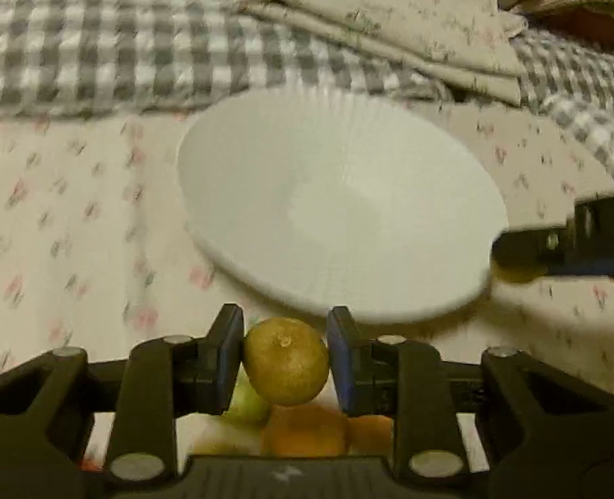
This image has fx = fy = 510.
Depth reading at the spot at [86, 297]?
It's about 257mm away.

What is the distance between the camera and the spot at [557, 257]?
Its depth is about 189mm.

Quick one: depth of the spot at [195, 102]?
Depth: 382mm.

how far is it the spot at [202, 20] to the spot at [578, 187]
About 360mm.

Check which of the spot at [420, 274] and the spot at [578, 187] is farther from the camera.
The more distant is the spot at [578, 187].

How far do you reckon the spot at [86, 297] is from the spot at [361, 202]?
The distance is about 194mm.

